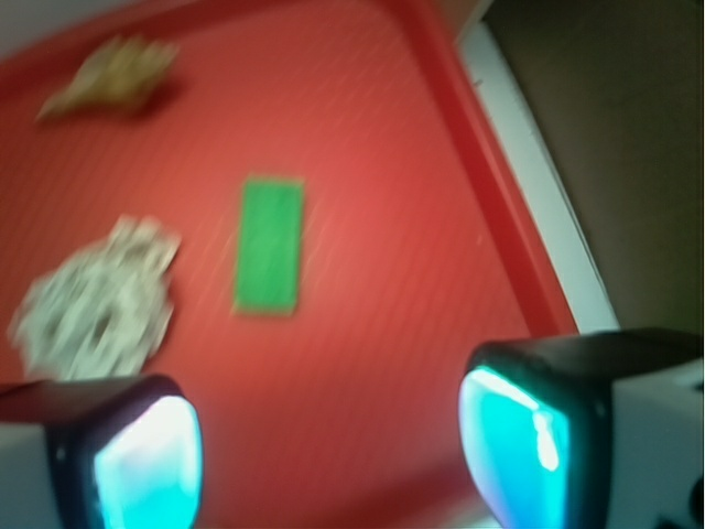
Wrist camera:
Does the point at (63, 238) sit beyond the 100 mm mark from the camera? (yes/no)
Yes.
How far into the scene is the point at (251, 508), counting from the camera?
196 mm.
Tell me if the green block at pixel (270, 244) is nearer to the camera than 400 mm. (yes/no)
Yes.
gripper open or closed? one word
Open
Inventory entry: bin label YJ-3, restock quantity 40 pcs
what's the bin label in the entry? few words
Bin label YJ-3
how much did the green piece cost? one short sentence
Can't tell its price from a photo.
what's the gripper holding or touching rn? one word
Nothing
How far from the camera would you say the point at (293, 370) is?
207 mm.
